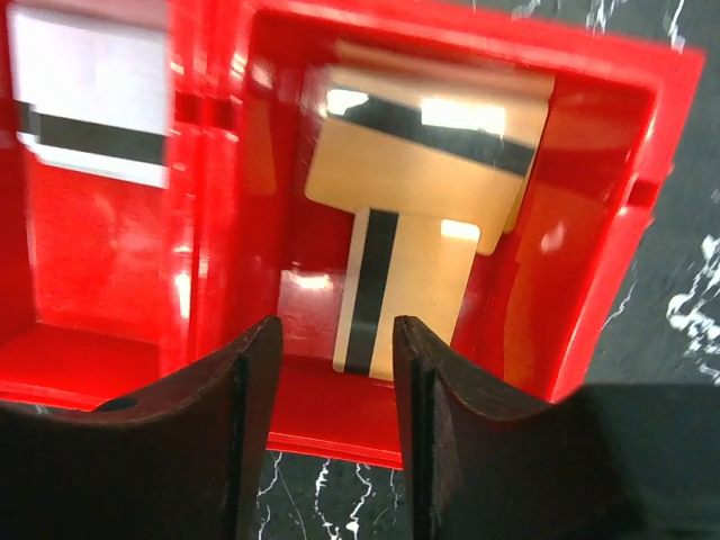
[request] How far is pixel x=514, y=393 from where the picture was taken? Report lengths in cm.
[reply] 8.2 cm.
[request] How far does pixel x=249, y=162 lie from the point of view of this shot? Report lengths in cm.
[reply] 12.7 cm.
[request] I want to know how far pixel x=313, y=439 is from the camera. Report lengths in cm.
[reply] 18.5 cm.
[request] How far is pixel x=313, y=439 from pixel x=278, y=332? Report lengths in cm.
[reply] 6.2 cm.
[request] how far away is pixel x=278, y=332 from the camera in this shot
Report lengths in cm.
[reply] 15.0 cm.
